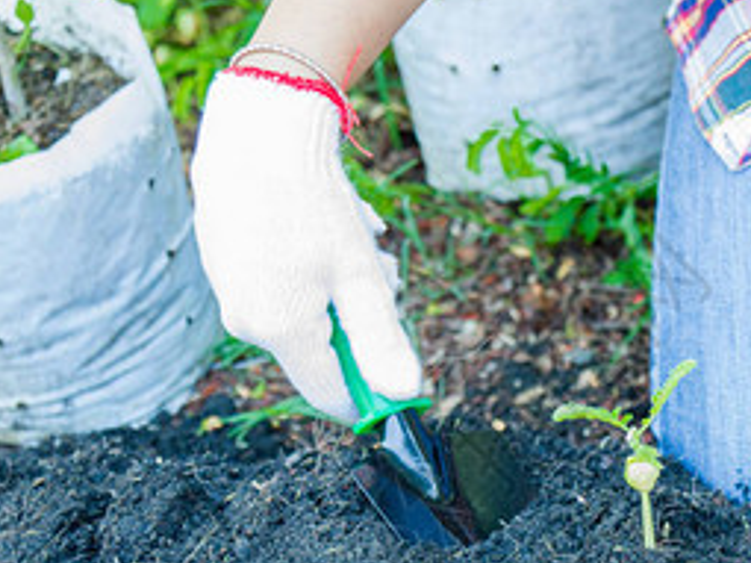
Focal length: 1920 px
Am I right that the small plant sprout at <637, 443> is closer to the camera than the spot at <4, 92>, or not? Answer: yes
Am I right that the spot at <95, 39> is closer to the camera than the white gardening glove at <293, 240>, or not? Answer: no
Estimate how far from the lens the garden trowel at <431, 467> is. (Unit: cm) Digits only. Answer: 94.7
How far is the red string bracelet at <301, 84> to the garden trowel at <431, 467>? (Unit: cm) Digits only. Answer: 19.6
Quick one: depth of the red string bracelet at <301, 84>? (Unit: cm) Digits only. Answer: 90.6
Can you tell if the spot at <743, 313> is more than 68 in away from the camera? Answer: no
